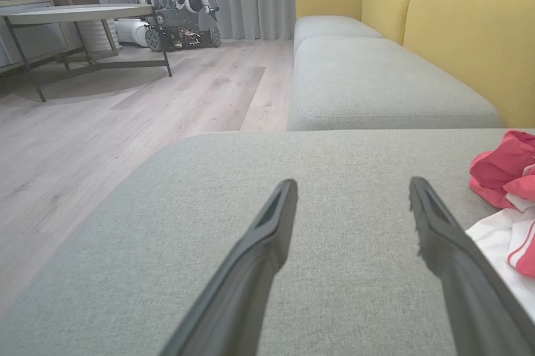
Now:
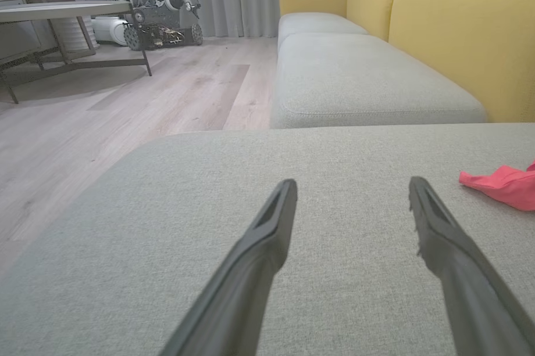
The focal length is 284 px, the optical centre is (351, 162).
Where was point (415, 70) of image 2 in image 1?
[430, 74]
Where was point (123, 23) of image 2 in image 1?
[145, 25]
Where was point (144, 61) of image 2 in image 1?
[165, 62]
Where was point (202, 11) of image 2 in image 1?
[220, 14]
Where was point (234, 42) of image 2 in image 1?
[251, 44]
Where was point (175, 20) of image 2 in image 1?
[195, 23]
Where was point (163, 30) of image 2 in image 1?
[182, 32]
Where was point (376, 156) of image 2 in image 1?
[392, 159]
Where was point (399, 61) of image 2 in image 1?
[414, 65]
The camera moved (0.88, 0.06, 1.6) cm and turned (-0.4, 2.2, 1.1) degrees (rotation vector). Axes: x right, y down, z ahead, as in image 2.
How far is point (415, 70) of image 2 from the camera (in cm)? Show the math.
In image 1: (430, 74)
Lens distortion: small
With the camera's turn undone = (430, 74) rotated by (0.4, -2.2, -1.1) degrees = (417, 71)
Parallax in x = 417 − 415 = 2 px, too small to triangulate
Depth ≈ 90.2 cm
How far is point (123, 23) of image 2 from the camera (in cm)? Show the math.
In image 1: (145, 25)
Lens distortion: too large to triangulate
Depth ≈ 259.8 cm
